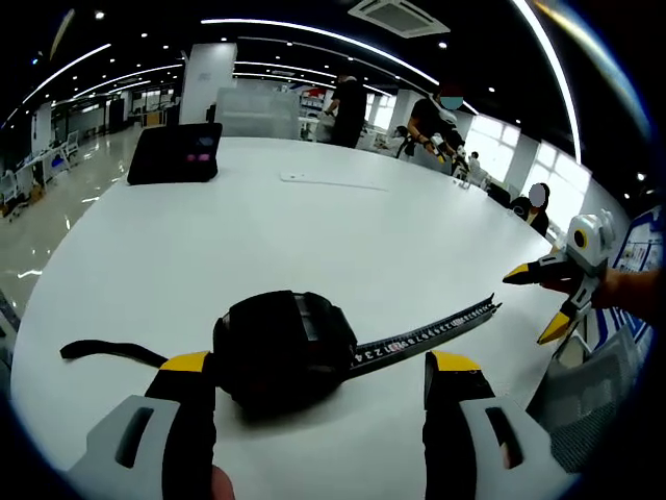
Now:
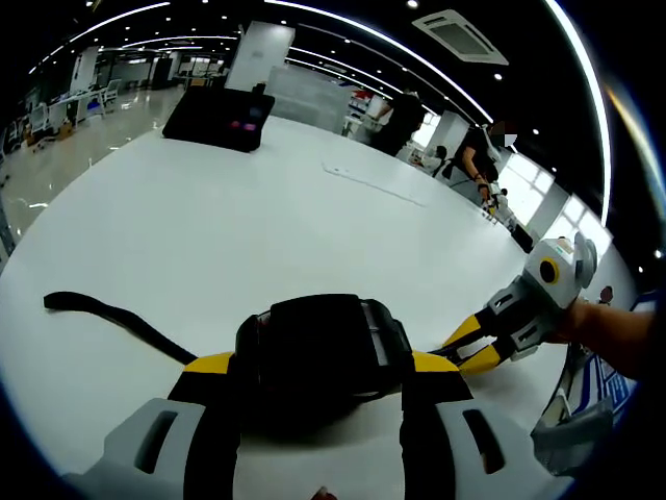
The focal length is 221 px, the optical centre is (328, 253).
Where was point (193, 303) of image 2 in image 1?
[181, 326]
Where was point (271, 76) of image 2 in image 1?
[219, 97]
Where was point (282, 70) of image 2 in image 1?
[229, 89]
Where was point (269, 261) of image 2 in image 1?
[238, 277]
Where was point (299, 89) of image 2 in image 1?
[247, 104]
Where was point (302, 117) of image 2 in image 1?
[256, 131]
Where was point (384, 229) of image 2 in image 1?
[344, 222]
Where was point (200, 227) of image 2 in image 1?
[176, 261]
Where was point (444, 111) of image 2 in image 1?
[399, 91]
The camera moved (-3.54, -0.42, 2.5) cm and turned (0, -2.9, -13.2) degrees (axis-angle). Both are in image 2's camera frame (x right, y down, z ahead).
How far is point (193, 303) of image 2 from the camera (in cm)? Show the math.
In image 1: (181, 326)
Lens distortion: too large to triangulate
Estimated depth ~ 15.4 cm
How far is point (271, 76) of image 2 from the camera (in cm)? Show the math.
In image 1: (219, 97)
Lens distortion: too large to triangulate
Estimated depth ~ 80.4 cm
